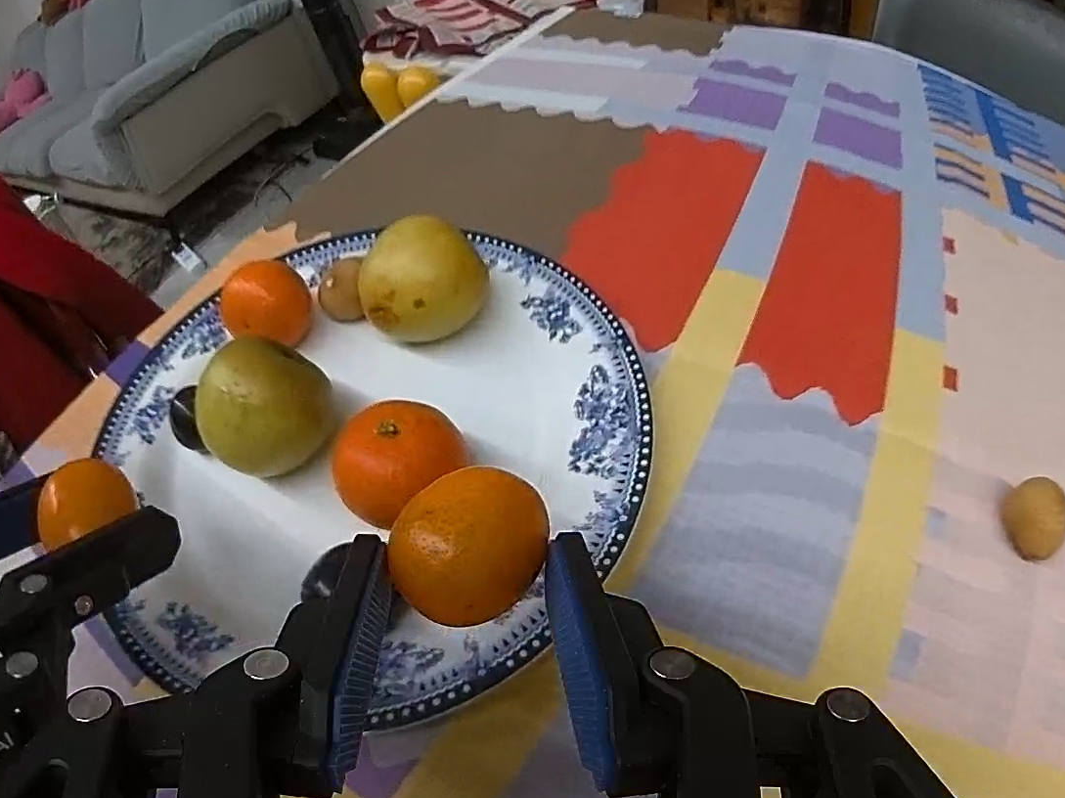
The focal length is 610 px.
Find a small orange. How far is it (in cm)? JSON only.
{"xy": [465, 547], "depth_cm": 11.0}
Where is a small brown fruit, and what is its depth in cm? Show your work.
Pixel: (340, 283)
Edges: (339, 259), (341, 322)
Apparent size = √((341 − 339)² + (322 − 259)²) = 63 px
True size ≈ 2.6 cm
Distance = focal length × true size / apparent size = 610 × 2.6 / 63 = 25.2 cm
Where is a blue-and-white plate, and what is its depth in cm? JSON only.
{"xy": [542, 383], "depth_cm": 21.2}
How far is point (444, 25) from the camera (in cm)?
114.3
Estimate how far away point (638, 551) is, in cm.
17.3
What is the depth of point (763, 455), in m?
0.185
